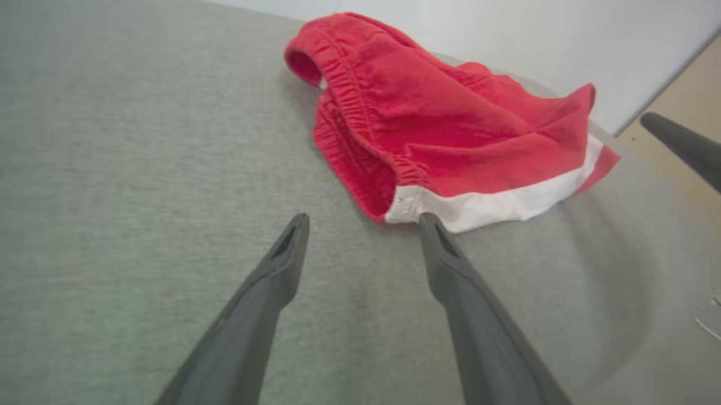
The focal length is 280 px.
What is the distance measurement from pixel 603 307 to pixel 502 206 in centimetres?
10.9

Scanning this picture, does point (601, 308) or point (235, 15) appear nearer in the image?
point (601, 308)

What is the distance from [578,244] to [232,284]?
0.268 metres

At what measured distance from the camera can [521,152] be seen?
0.211 meters

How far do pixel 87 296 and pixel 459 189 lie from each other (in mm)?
205

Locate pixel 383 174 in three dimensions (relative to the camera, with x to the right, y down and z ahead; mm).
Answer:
(14, -26, 171)

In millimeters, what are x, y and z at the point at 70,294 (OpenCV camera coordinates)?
(-116, 31, 104)

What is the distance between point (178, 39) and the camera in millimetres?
219

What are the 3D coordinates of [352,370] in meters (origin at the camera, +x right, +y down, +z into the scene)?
(-0.003, 0.070, 0.124)

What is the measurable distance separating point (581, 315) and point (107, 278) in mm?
277

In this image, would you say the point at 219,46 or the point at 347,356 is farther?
the point at 219,46

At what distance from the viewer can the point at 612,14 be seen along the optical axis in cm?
72.1

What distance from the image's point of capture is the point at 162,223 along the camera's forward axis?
129 millimetres

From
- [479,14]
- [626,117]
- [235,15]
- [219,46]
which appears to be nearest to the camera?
[219,46]

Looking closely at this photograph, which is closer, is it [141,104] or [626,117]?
[141,104]

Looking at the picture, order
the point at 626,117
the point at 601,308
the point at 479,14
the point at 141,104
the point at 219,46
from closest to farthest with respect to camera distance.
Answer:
the point at 141,104 < the point at 601,308 < the point at 219,46 < the point at 479,14 < the point at 626,117

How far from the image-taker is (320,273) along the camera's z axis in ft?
0.470

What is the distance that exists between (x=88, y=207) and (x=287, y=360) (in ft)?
0.378

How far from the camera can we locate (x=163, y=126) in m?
0.158

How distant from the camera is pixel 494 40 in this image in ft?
2.270

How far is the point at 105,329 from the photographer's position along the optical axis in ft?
0.336

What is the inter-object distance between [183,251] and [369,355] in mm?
100

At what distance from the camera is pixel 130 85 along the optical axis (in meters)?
0.169
